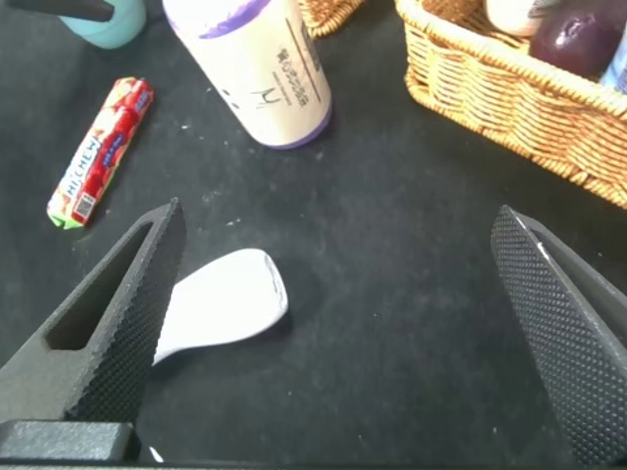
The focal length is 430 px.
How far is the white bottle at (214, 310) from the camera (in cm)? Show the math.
Physical span ~ 4.7 cm
Endpoints: (200, 268), (225, 343)
Apparent span = sqrt((225 - 200)**2 + (343 - 268)**2) = 79 px
Distance = focal length * physical span / apparent span = 430 * 4.7 / 79 = 25.6 cm
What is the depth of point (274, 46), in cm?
22.0
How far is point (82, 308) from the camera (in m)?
0.09
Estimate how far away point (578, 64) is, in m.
0.22
